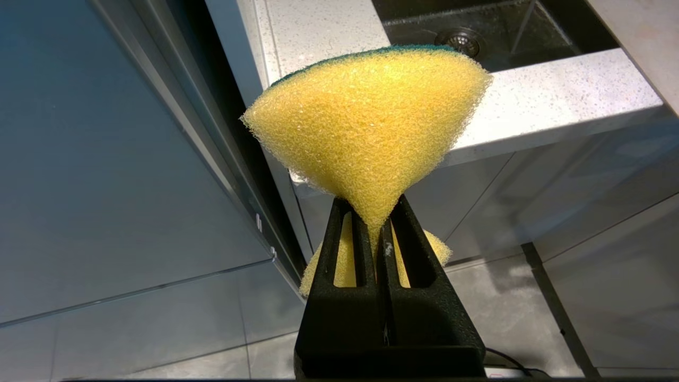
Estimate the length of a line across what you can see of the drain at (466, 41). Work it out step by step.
Physical size ≈ 10.2 cm
Edge pixels: (441, 32), (482, 48)
Size in the image = √((482 - 441)² + (48 - 32)²) = 44 px
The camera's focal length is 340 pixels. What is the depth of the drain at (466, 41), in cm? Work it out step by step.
Depth = focal length · physical size / size in the image = 340 · 10.2 / 44 = 78.8 cm
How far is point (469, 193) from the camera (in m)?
0.559
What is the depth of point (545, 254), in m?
0.993
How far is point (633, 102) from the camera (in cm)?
41.7
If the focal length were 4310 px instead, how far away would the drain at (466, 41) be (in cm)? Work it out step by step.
Depth = focal length · physical size / size in the image = 4310 · 10.2 / 44 = 999.1 cm
